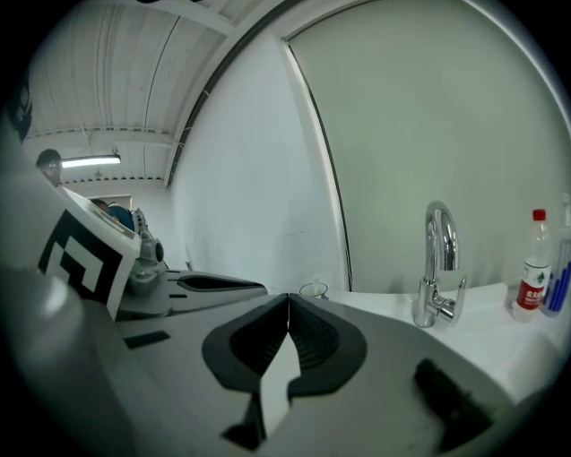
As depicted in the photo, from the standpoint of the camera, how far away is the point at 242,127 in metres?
0.637

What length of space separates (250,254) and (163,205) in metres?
3.650

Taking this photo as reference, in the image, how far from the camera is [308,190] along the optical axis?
0.416 meters

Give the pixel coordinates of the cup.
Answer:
[310,292]

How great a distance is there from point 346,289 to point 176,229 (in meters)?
3.199

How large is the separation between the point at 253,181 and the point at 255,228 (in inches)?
8.52

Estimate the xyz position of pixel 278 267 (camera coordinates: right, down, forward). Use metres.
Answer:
(-0.029, 0.159, 0.539)

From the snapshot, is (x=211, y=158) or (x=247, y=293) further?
(x=211, y=158)

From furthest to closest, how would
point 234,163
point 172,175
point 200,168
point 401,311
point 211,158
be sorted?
point 172,175
point 200,168
point 211,158
point 234,163
point 401,311

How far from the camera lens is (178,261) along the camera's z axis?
8.158 feet

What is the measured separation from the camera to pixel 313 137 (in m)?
0.474

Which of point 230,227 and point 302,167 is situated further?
point 230,227

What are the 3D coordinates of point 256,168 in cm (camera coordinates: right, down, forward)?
(-13.0, -26.8, 57.3)

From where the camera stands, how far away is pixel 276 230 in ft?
1.715

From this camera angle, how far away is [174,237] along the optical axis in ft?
8.498

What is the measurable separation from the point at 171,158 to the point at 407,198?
135.77 inches

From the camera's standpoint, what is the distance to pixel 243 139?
63.4 centimetres

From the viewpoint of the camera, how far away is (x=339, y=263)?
1.674 ft
